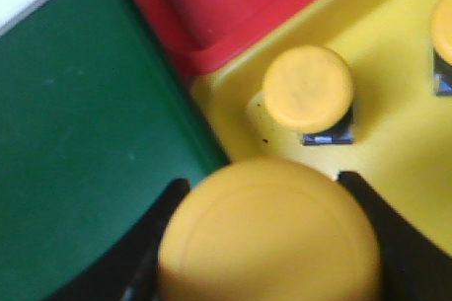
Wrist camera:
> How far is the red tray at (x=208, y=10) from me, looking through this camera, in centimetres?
30.4 cm
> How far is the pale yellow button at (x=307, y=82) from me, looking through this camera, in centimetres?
20.2 cm
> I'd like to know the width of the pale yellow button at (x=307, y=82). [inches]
1.5 in
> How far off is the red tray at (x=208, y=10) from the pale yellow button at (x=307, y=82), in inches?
4.9 in
